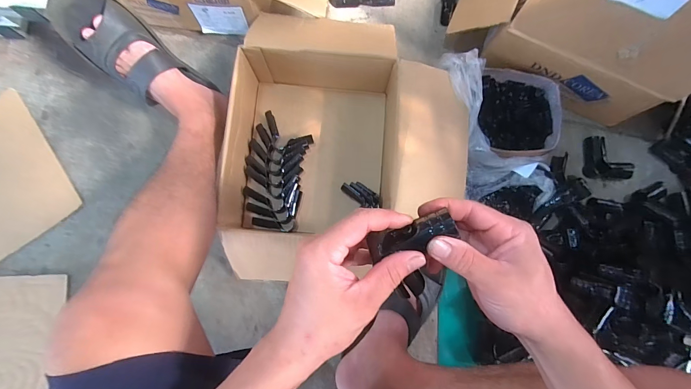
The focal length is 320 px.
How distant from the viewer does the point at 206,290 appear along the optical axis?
0.635 metres

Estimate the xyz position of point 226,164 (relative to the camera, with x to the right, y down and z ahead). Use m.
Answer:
(-0.199, -0.049, 0.539)

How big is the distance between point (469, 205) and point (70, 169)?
755 mm

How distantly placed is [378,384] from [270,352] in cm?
29.2

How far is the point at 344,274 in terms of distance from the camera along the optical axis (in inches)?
10.18

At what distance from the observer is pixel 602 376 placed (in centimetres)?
25.7

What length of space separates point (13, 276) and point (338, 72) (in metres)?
0.723

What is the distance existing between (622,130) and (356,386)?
754 millimetres

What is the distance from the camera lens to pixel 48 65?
0.708 metres

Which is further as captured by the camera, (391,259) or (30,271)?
(30,271)

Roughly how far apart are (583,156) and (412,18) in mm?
475

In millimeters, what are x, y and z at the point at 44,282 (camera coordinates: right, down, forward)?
(-584, 170, 630)

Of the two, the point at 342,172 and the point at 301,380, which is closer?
the point at 301,380

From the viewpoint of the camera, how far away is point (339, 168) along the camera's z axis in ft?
2.082

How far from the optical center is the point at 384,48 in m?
0.610

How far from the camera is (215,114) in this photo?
23.42 inches

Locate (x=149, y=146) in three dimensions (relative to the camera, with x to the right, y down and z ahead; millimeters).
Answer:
(-403, -100, 668)

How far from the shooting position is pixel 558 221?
65.2 cm

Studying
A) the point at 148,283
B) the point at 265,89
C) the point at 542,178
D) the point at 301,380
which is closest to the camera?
the point at 301,380

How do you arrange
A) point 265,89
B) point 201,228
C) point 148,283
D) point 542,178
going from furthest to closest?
1. point 265,89
2. point 542,178
3. point 201,228
4. point 148,283

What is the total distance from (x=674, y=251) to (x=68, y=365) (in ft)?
2.908

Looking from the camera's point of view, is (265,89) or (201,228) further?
(265,89)

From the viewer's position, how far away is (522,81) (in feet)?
2.052
